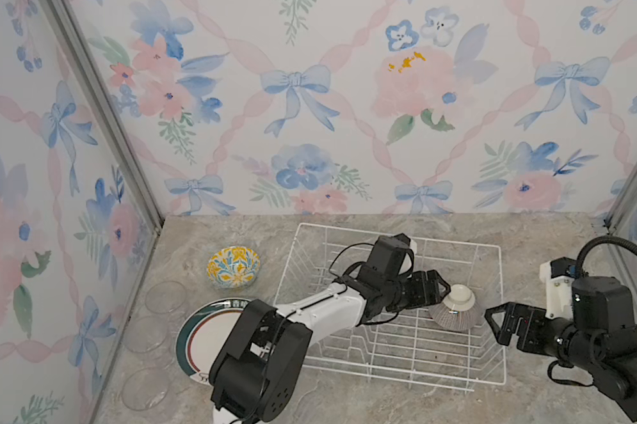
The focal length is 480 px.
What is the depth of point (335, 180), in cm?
117.1
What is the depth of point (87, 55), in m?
0.902
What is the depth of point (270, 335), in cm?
61.9
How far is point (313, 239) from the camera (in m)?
1.194
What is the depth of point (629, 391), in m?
0.539
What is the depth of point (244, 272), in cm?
110.6
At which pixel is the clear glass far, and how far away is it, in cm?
(164, 298), 106.3 cm
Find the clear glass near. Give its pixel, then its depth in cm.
(390, 372), 87.2 cm
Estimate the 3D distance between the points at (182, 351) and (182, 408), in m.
0.109
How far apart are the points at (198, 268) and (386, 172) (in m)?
0.502
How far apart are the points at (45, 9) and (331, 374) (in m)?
0.829
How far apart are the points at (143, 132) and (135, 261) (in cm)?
31.7
